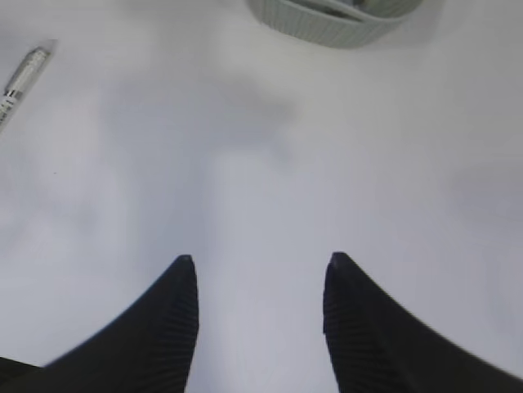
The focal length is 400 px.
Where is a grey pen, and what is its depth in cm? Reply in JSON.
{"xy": [29, 69], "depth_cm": 35.5}
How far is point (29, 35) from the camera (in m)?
0.366
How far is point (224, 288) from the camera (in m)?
0.358
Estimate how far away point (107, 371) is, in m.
0.065
